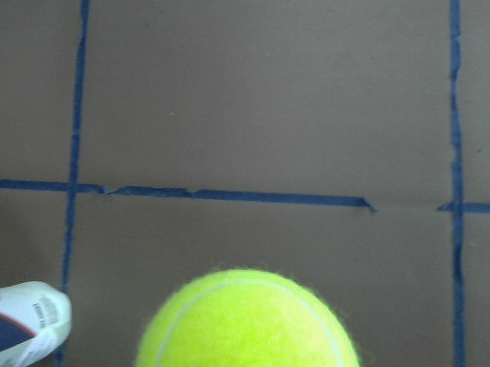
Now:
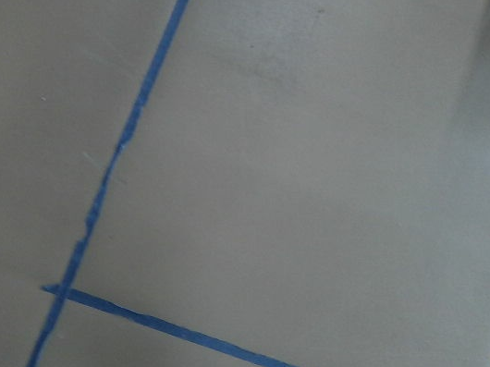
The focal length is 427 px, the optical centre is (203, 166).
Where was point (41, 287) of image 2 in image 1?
[437, 208]
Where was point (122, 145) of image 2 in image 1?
[457, 73]
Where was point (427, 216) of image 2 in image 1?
out of view
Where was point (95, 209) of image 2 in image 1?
[456, 131]
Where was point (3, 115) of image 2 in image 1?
[349, 83]
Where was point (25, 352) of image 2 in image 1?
[447, 266]
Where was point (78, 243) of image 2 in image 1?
[453, 164]
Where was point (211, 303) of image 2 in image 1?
out of view
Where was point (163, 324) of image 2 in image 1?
out of view
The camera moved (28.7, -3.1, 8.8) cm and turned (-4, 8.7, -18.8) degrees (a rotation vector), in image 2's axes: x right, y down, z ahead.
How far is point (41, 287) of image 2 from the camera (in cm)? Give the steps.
In image 1: (437, 208)
Lens distortion: small
Corrected for the turn = (437, 208) rotated by (4, -8.7, 18.8) degrees = (339, 234)
Disparity in x = 339 - 41 = 298 px
Pixels from centre = 339 - 203 = 136 px
Depth = (focal length * move right - pixels from centre * move ahead) / disparity = (427 * 28.7 - 136 * 8.8) / 298 = (12254.9 - 1196.8) / 298 = 11058.1 / 298 = 37.1 cm
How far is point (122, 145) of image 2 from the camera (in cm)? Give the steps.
In image 1: (457, 73)
Lens distortion: small
Corrected for the turn = (457, 73) rotated by (4, -8.7, 18.8) degrees = (398, 122)
Disparity in x = 398 - 122 = 276 px
Pixels from centre = 398 - 203 = 195 px
Depth = (focal length * move right - pixels from centre * move ahead) / disparity = (427 * 28.7 - 195 * 8.8) / 276 = (12254.9 - 1716) / 276 = 10538.9 / 276 = 38.2 cm
